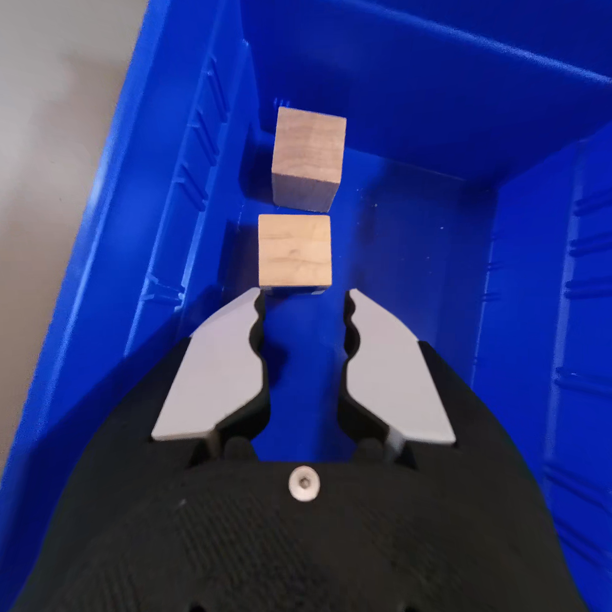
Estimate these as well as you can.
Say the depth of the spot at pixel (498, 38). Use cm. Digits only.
11.3
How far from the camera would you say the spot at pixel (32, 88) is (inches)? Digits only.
6.7
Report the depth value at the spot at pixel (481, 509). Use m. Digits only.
0.051
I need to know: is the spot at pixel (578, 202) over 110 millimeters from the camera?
Yes
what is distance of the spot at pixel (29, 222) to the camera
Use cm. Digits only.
16.4
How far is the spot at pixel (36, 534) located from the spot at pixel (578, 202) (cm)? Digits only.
26.5
